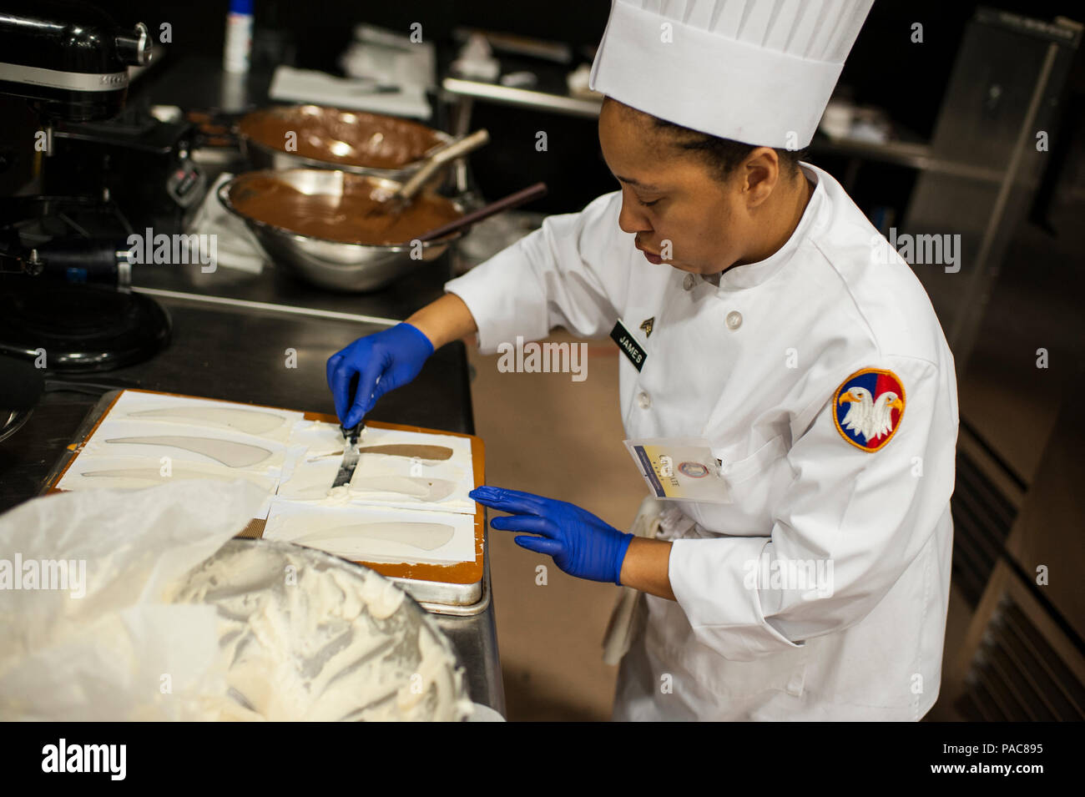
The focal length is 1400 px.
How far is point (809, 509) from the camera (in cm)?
143.3
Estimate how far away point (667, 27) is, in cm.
142.3
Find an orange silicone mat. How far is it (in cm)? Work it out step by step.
Pixel: (384, 568)
Edge pixels: (94, 425), (481, 536)
Apparent span = sqrt((481 - 94)^2 + (536 - 425)^2) = 403 px
Physical span ≈ 40.5 cm
Distance = focal length * physical span / apparent span = 1400 * 40.5 / 403 = 140.7 cm
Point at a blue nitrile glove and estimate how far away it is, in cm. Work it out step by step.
Pixel: (561, 532)
Edge pixels: (472, 490), (619, 562)
Apparent span = sqrt((619 - 472)^2 + (562 - 490)^2) = 164 px
Physical span ≈ 17.8 cm
Distance = focal length * physical span / apparent span = 1400 * 17.8 / 164 = 152.0 cm
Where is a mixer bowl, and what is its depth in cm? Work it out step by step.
Pixel: (321, 637)
Edge pixels: (180, 582), (469, 702)
Apparent span = sqrt((469 - 180)^2 + (702 - 582)^2) = 313 px
Physical span ≈ 28.0 cm
Distance = focal length * physical span / apparent span = 1400 * 28.0 / 313 = 125.2 cm
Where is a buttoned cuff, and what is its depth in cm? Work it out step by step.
Pixel: (725, 595)
Edge pixels: (693, 539), (759, 658)
Apparent span = sqrt((759 - 693)^2 + (658 - 539)^2) = 136 px
Physical span ≈ 14.3 cm
Distance = focal length * physical span / apparent span = 1400 * 14.3 / 136 = 147.2 cm
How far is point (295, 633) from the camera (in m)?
1.264
